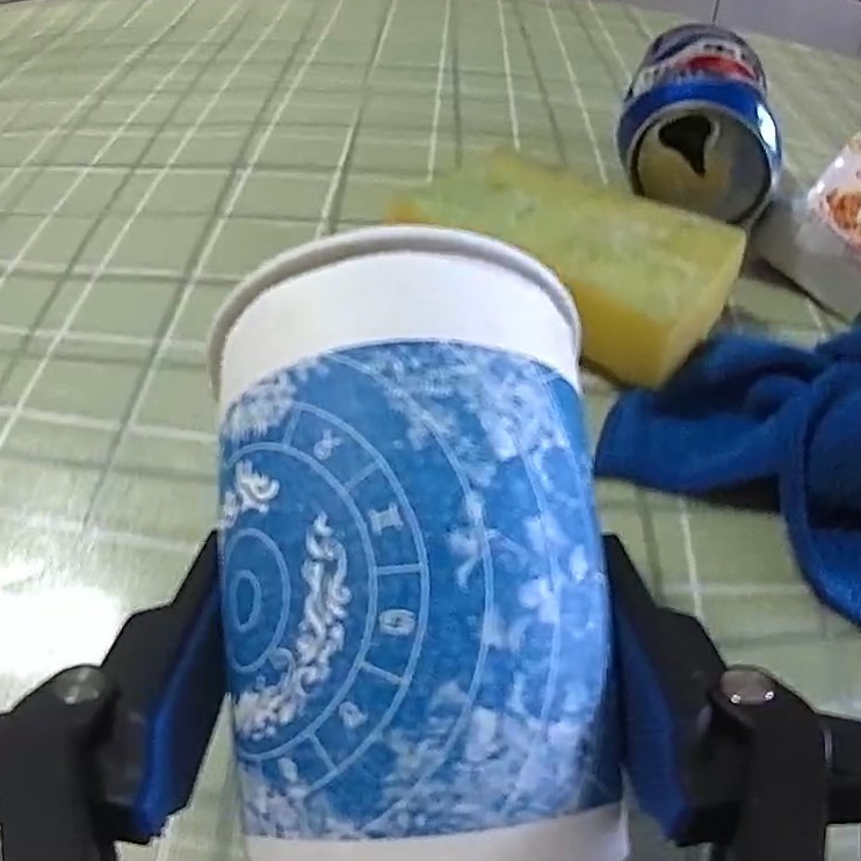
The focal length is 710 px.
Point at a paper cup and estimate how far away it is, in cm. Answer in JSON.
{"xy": [413, 584], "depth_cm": 7.4}
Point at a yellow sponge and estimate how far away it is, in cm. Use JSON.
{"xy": [651, 275], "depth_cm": 18.4}
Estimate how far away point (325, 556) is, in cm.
7.8
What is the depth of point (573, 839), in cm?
6.6
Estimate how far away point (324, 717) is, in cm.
7.1
